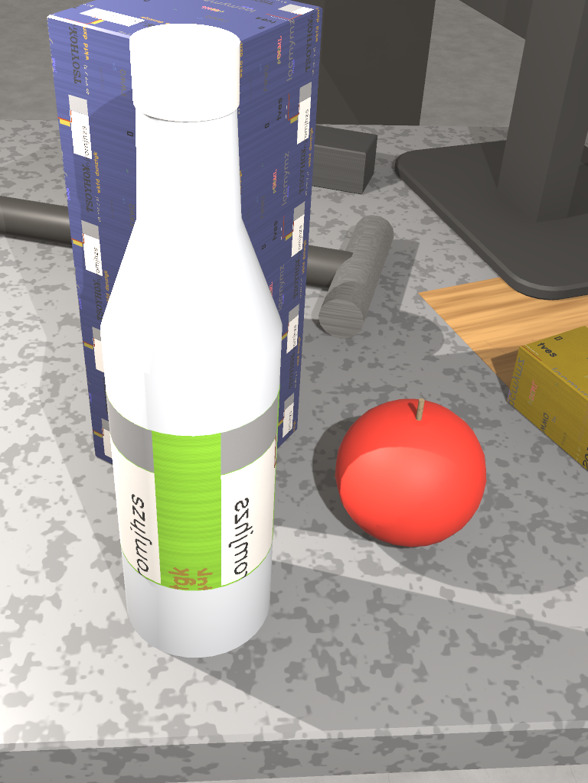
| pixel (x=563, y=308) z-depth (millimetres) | 595 |
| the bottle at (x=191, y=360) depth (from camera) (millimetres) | 290 |
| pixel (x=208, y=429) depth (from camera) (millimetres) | 305 |
